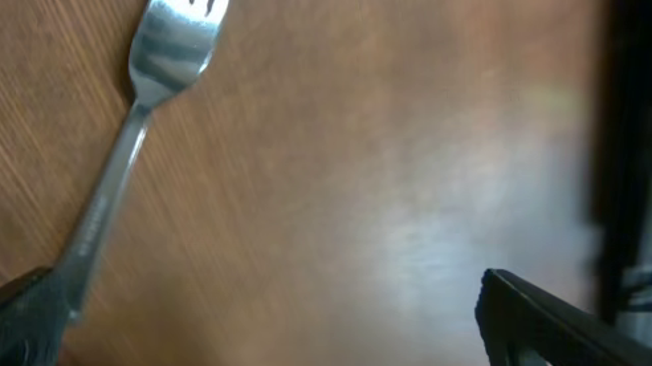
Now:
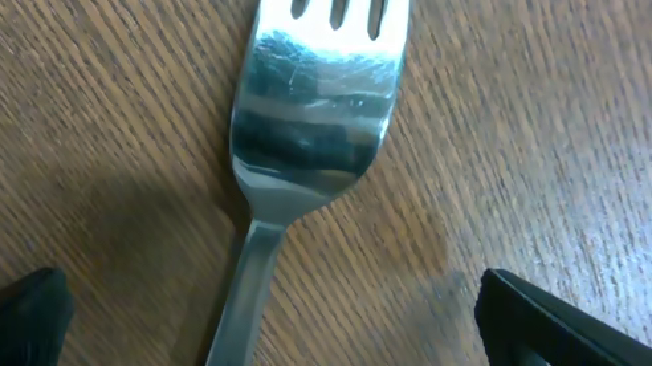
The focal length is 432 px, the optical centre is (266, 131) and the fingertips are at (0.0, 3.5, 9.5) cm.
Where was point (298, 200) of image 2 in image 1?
[161, 92]
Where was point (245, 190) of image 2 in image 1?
[133, 83]
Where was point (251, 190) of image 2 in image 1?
[136, 83]
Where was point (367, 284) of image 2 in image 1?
[196, 157]
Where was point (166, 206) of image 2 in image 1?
[85, 88]
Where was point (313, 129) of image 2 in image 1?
[172, 56]
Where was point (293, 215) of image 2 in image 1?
[158, 100]
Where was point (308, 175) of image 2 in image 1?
[168, 79]
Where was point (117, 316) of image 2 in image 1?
[43, 153]
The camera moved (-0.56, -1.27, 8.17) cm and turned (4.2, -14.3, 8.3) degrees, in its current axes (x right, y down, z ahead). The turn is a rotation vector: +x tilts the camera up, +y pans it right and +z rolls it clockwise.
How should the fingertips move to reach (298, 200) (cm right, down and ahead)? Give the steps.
In image 1: (161, 92)
Lens distortion: small
Corrected for the turn = (161, 92) rotated by (-4.2, 14.3, -8.3) degrees = (269, 132)
Parallax in y = 132 - 200 = -68 px
Pixels from centre = 132 - 131 = 1 px
Depth = (focal length × move down - pixels from centre × move ahead) / parallax = (432 × (-1.27) - 1 × 8.17) / (-68) = (-548.64 - 8.17) / (-68) = -556.81 / (-68) = 8.2 cm
Right of the camera = (x - centre x) × depth / focal length = (298 - 266) × 8.2 / 432 = 0.6 cm
Down from the camera = (y - centre y) × depth / focal length = (200 - 131) × 8.2 / 432 = 1.3 cm
From the fingertips = (right, down, depth) - fingertips = (0.6, 1.3, 8.2) - (0.0, 3.5, 9.5) = (0.6, -2.2, -1.3) cm
Between the fingers? no
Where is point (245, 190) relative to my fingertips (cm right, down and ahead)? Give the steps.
In image 1: (133, 83)
Lens distortion: small
Corrected for the turn = (133, 83) rotated by (-4.2, 14.3, -8.3) degrees = (242, 127)
Parallax in y = 127 - 190 = -63 px
Pixels from centre = 127 - 131 = -4 px
Depth = (focal length × move down - pixels from centre × move ahead) / parallax = (432 × (-1.27) - (-4) × 8.17) / (-63) = (-548.64 - (-32.68)) / (-63) = -515.96 / (-63) = 8.2 cm
Right of the camera = (x - centre x) × depth / focal length = (245 - 266) × 8.2 / 432 = -0.4 cm
Down from the camera = (y - centre y) × depth / focal length = (190 - 131) × 8.2 / 432 = 1.1 cm
From the fingertips = (right, down, depth) - fingertips = (-0.4, 1.1, 8.2) - (0.0, 3.5, 9.5) = (-0.4, -2.4, -1.3) cm
Between the fingers? no
